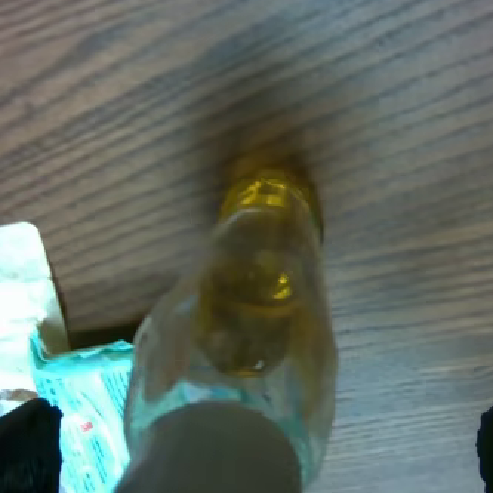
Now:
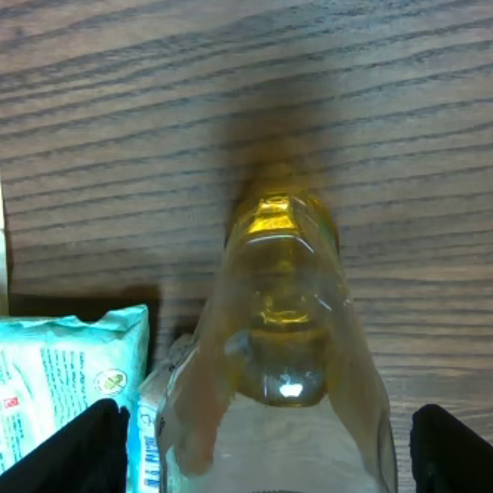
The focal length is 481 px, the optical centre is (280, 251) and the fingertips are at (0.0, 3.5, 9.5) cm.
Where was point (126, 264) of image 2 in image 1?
[159, 286]
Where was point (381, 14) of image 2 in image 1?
[335, 11]
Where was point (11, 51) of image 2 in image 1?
[26, 123]
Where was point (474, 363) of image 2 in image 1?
out of view
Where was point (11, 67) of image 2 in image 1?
[29, 137]
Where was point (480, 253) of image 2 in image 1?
[484, 210]
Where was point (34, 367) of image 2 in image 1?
[99, 392]
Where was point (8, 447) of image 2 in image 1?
[92, 467]
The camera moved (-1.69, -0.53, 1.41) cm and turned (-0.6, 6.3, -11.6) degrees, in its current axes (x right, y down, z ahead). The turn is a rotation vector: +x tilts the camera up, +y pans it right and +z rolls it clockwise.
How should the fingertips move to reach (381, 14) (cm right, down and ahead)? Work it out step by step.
Same point in image 1: (335, 11)
Lens distortion: small
Corrected for the turn = (335, 11) rotated by (0.6, -6.3, 11.6) degrees = (330, 18)
Disparity in x = 330 − 381 = -51 px
Pixels from centre = 330 − 280 = 50 px
Depth = (focal length × move right − pixels from centre × move ahead) / disparity = (481 × (-1.69) − 50 × 1.41) / (-51) = (-812.89 − 70.5) / (-51) = -883.39 / (-51) = 17.3 cm
Right of the camera = (x − centre x) × depth / focal length = (381 − 280) × 17.3 / 481 = 3.6 cm
Down from the camera = (y − centre y) × depth / focal length = (14 − 251) × 17.3 / 481 = -8.5 cm
From the fingertips = (right, down, depth) − fingertips = (3.6, -8.5, 17.3) − (0.0, 3.5, 9.5) = (3.6, -12.0, 7.8) cm
Would the fingertips close on that exact spot? no
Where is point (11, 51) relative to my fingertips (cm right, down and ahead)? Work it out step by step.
Same point in image 1: (26, 123)
Lens distortion: small
Corrected for the turn = (26, 123) rotated by (0.6, -6.3, 11.6) degrees = (-12, 52)
Disparity in x = -12 − 11 = -23 px
Pixels from centre = -12 − 280 = -292 px
Depth = (focal length × move right − pixels from centre × move ahead) / disparity = (481 × (-1.69) − (-292) × 1.41) / (-23) = (-812.89 − (-411.72)) / (-23) = -401.17 / (-23) = 17.4 cm
Right of the camera = (x − centre x) × depth / focal length = (11 − 280) × 17.4 / 481 = -9.7 cm
Down from the camera = (y − centre y) × depth / focal length = (51 − 251) × 17.4 / 481 = -7.2 cm
From the fingertips = (right, down, depth) − fingertips = (-9.7, -7.2, 17.4) − (0.0, 3.5, 9.5) = (-9.7, -10.7, 7.9) cm
Would the fingertips close on that exact spot? no
